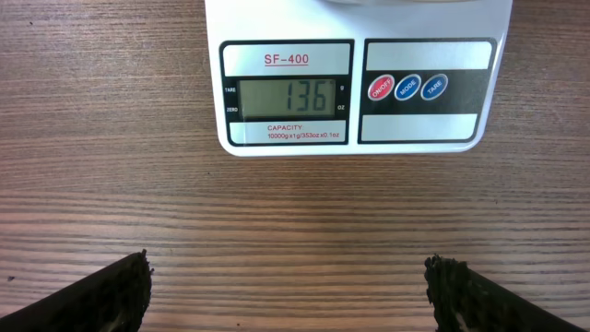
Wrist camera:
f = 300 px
how should u move the fingers to reach the scale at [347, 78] (side, height, depth)
1: 1.1 in left, 1.8 in up, 3.6 in forward 2: 1.1 in left, 1.8 in down, 3.6 in forward 3: 1.1 in right, 1.8 in down, 3.6 in forward 4: 1.1 in right, 1.8 in up, 3.6 in forward
4

how should u move the fingers to reach the display (side, height, depth)
1: 0.5 in left, 1.4 in up, 3.5 in forward 2: 0.5 in left, 1.4 in down, 3.5 in forward
1

